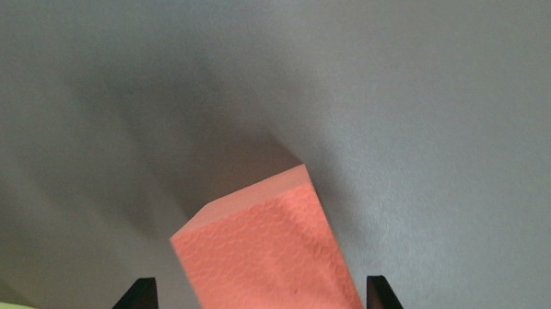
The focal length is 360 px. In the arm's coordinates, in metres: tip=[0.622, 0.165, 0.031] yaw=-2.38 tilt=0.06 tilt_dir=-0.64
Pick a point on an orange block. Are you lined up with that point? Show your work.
Orange block: pixel (270, 274)
Going straight down, the gripper lands at: (262, 280)
Offset right in the picture: about 0.006 m
Offset up in the picture: about 0.016 m
Picture right, in the arm's axes = (cos(yaw), sin(yaw)) = (cos(-2.38), sin(-2.38)) = (-0.724, -0.690)
Picture up, in the arm's axes = (-sin(yaw), cos(yaw)) = (0.690, -0.724)
Move = offset right * picture right + offset up * picture up = 0.006 * (-0.724, -0.690) + 0.016 * (0.690, -0.724) = (0.007, -0.016) m
New position = tip + move = (0.622, 0.165) + (0.007, -0.016) = (0.629, 0.149) m
Length of the move = sqrt(0.007^2 + (-0.016)^2) = 0.017 m
Lined up (within 0.02 m)? 0.017 < 0.02, so yes
